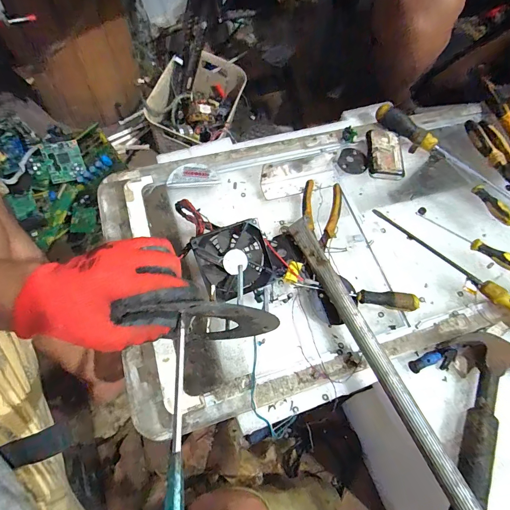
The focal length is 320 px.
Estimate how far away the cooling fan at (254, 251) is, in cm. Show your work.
Edge pixels: (199, 273), (267, 247)
Physical size across the view ≈ 9.7 cm
Apparent size = √((267 − 199)² + (273 − 247)²) = 73 px
Depth = focal length × physical size / apparent size = 320 × 9.7 / 73 = 42.5 cm
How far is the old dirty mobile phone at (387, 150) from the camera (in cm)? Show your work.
Edge pixels: (381, 129), (381, 178)
Physical size across the view ≈ 8.7 cm
Apparent size = 178 − 129 = 49 px
Depth = focal length × physical size / apparent size = 320 × 8.7 / 49 = 56.8 cm
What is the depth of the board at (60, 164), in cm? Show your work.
Edge pixels: (57, 142), (70, 181)
Physical size across the view ≈ 10.4 cm
Apparent size = √((70 − 57)² + (181 − 142)²) = 41 px
Depth = focal length × physical size / apparent size = 320 × 10.4 / 41 = 81.2 cm
